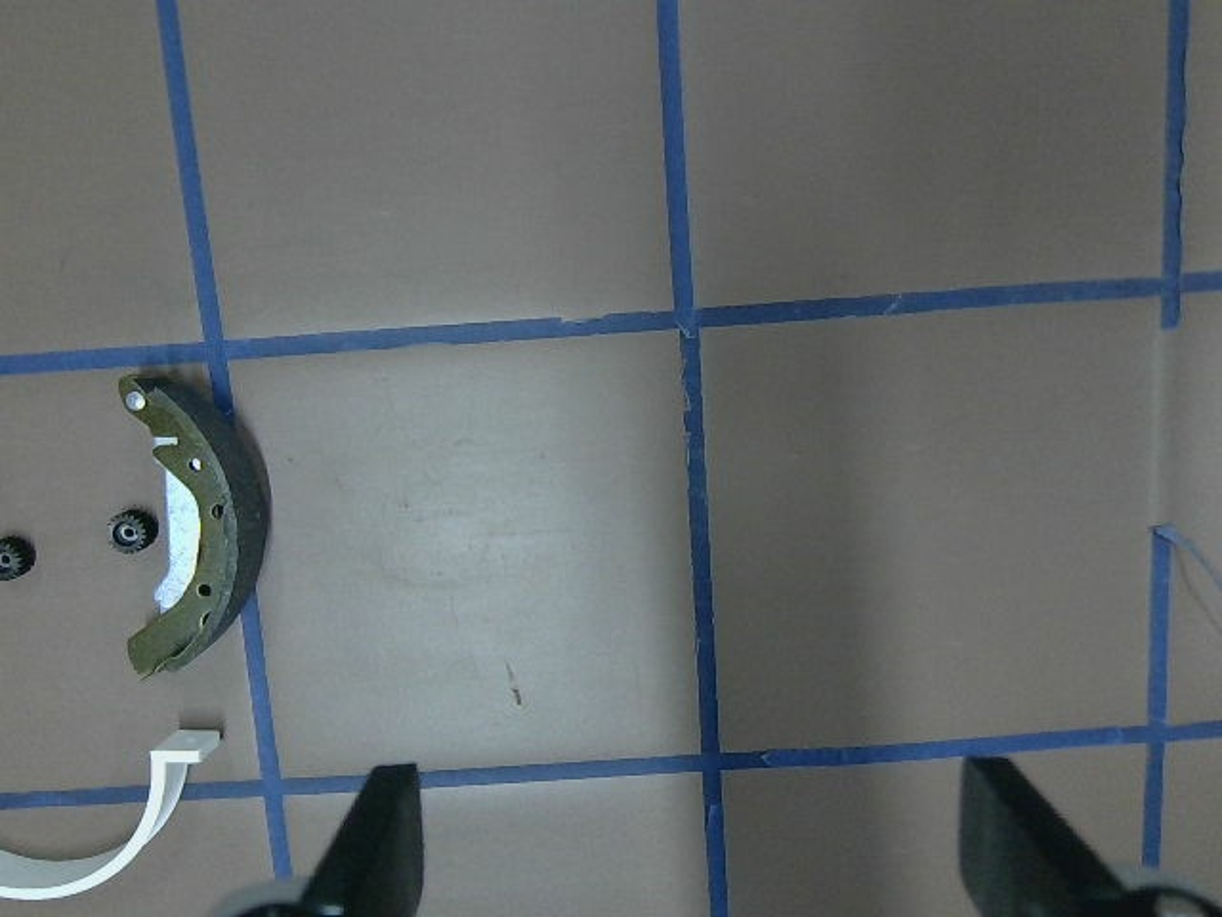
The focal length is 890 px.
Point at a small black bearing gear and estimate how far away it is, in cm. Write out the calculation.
Location: (134, 530)
Edge pixels: (109, 531), (157, 531)
Size in the image = 157 - 109 = 48 px
Physical size ~ 2.4 cm
Distance from the camera = focal length * physical size / size in the image = 890 * 2.4 / 48 = 44.5 cm
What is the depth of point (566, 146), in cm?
43.5
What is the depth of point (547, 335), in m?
0.453
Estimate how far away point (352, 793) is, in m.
0.500
